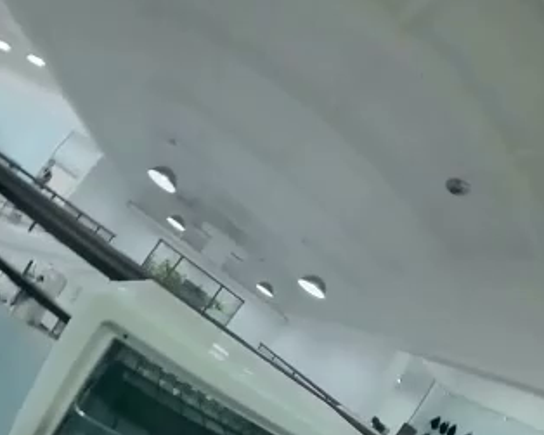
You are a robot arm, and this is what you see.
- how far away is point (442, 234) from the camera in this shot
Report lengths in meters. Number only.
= 3.21
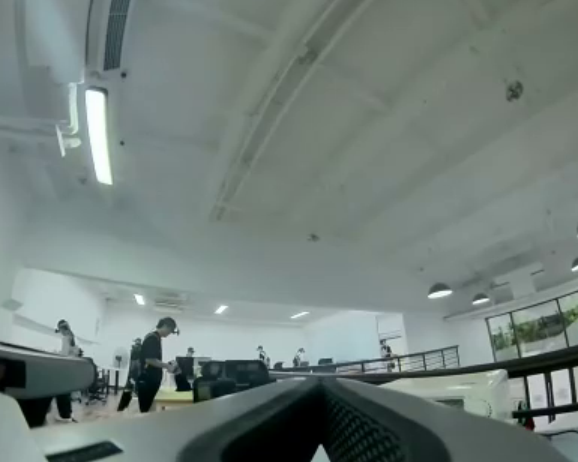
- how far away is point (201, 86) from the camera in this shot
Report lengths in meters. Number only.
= 2.12
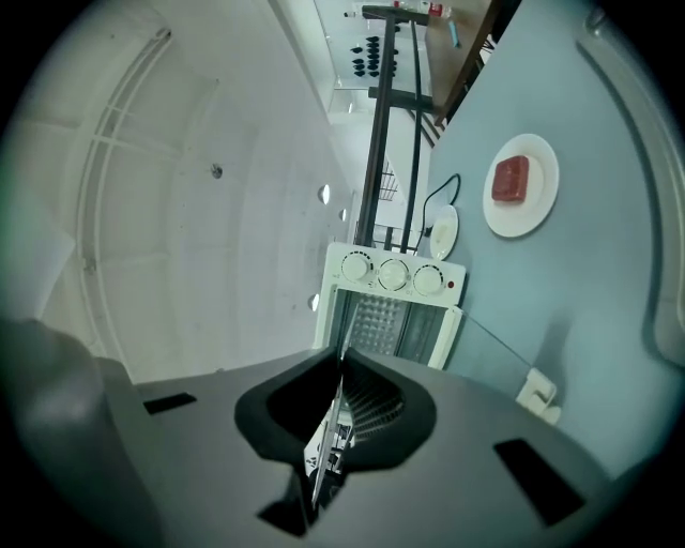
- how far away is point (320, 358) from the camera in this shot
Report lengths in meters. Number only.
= 0.09
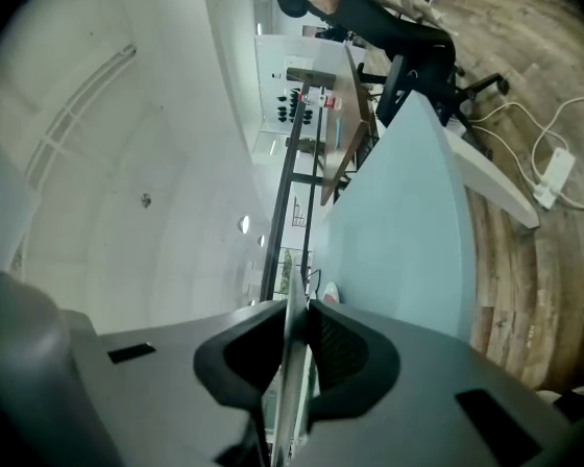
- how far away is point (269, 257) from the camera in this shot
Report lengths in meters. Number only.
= 0.94
